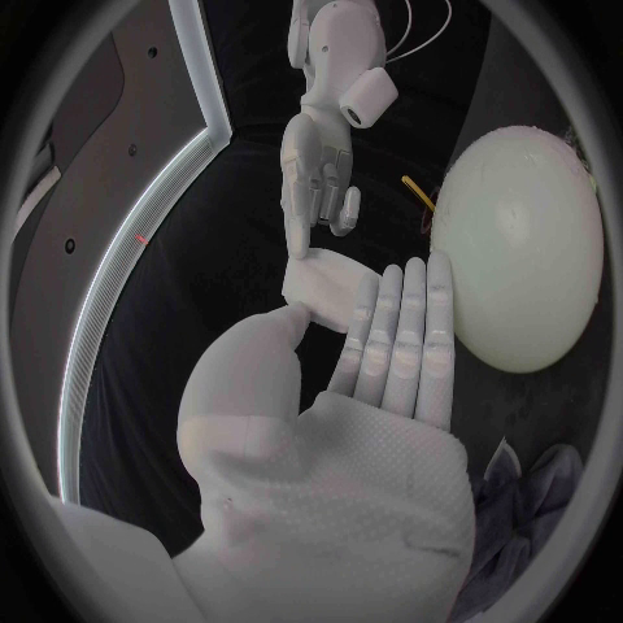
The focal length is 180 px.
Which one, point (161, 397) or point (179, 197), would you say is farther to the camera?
point (179, 197)

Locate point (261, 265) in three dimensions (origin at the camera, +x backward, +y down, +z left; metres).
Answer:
(-0.695, -0.153, 0.212)

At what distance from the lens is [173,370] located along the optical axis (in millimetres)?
600

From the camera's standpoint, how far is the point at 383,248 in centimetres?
67.7

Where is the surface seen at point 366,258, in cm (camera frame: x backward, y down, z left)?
(-66.7, -16.8, -21.1)

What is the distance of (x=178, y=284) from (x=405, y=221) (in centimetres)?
111.1

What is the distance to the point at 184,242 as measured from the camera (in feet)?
2.57

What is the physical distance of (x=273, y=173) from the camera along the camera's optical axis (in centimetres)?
85.8

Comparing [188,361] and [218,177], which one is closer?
[188,361]

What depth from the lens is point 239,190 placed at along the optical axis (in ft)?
2.78

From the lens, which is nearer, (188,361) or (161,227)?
(188,361)

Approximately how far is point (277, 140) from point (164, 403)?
1.33 m

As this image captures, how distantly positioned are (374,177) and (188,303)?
1.03 metres

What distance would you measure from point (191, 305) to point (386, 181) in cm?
105.3

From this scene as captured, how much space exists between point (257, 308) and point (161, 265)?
26.90 inches

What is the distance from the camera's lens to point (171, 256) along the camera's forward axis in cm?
76.9

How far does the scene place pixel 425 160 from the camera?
0.67 metres

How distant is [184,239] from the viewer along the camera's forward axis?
79.1 cm

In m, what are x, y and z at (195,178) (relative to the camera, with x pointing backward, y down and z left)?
(-0.952, -0.763, 0.841)

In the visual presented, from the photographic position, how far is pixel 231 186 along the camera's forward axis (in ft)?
2.84

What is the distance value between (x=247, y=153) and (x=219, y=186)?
275 millimetres
